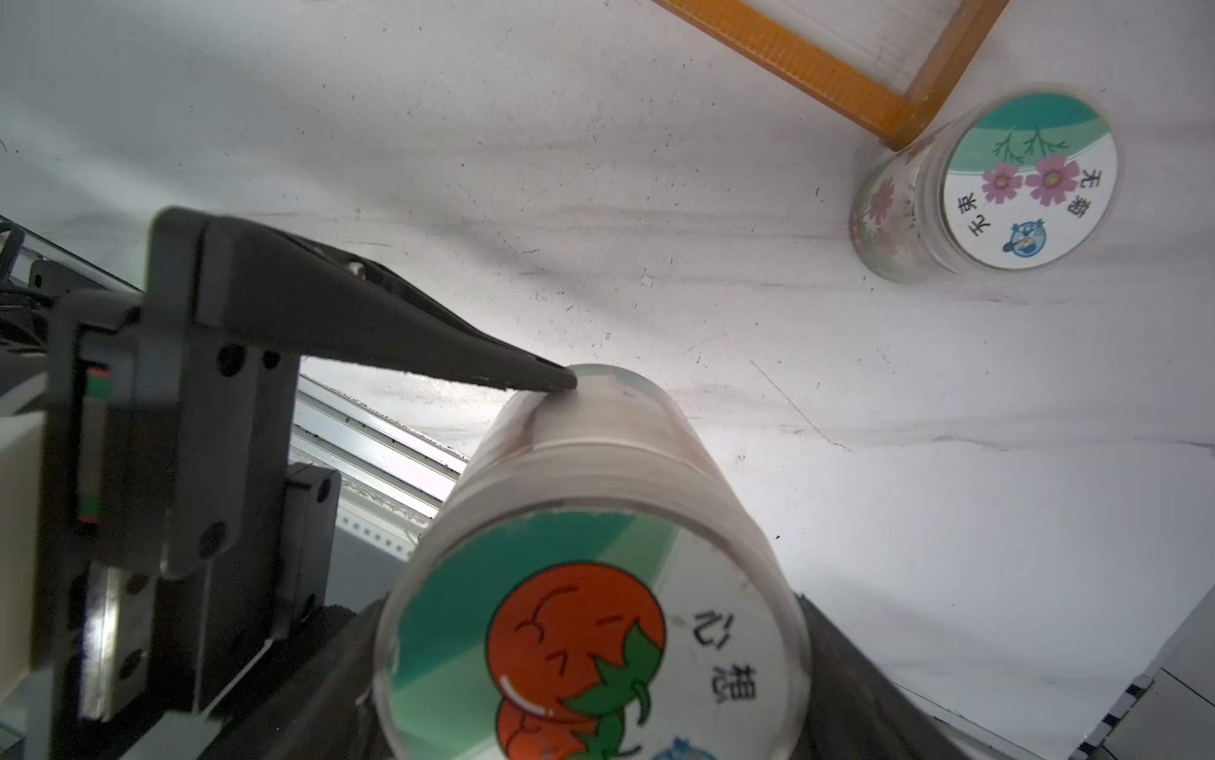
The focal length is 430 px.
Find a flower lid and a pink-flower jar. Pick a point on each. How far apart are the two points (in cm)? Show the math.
Flower lid: at (1031, 172), depth ≈ 20.5 cm
Pink-flower jar: at (993, 196), depth ≈ 20.9 cm
Offset across the image ≈ 1.8 cm
Depth offset = 20.9 − 20.5 = 0.4 cm
Distance = √(offset across the image² + depth offset²) = √(1.8² + 0.4²) = 1.8 cm
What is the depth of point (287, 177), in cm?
33.9
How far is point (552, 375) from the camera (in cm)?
12.3
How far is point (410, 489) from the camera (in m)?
0.371
